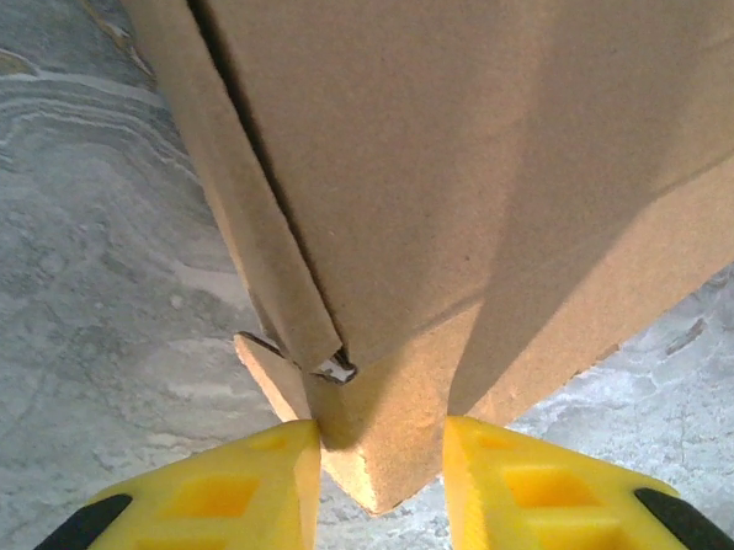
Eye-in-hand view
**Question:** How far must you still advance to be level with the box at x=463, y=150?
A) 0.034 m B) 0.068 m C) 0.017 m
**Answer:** C) 0.017 m

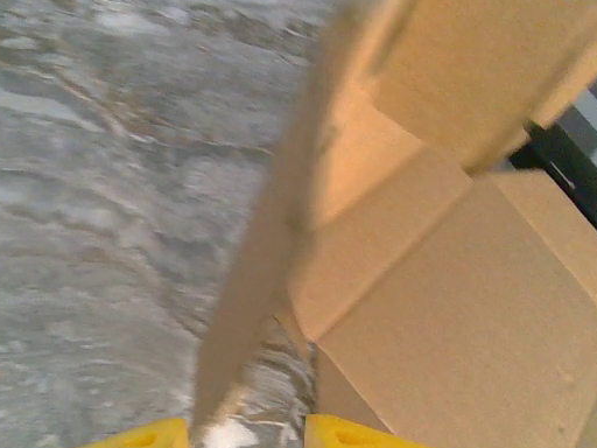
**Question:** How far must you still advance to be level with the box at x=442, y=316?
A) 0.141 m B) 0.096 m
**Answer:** A) 0.141 m

